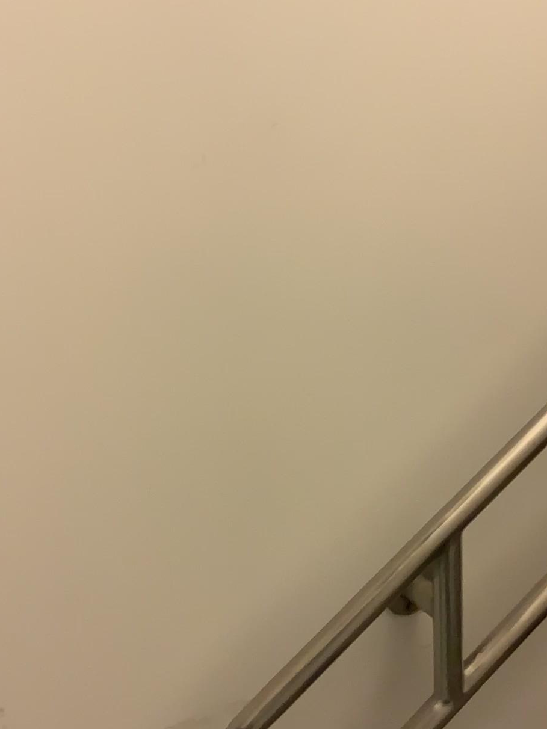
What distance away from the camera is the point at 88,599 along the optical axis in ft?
3.24

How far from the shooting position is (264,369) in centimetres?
102

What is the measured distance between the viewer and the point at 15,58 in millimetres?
864

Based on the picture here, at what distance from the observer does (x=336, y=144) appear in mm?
1013

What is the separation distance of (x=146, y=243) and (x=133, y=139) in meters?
0.10

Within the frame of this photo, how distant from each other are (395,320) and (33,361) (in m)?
0.40

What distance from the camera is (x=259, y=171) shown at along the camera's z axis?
3.22 ft

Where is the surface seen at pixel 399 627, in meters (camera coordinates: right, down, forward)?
(0.15, 0.32, 1.16)

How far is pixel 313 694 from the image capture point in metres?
1.14

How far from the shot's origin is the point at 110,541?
38.8 inches

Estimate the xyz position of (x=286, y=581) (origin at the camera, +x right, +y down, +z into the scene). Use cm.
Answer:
(1, 25, 109)

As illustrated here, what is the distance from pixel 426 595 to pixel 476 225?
0.43 metres

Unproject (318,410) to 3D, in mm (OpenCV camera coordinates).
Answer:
(49, 51, 1062)

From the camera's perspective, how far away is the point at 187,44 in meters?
0.93

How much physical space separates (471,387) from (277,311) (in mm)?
276

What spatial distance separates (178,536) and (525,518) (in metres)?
0.47

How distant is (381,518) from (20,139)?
0.58 meters

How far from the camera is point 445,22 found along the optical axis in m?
1.04
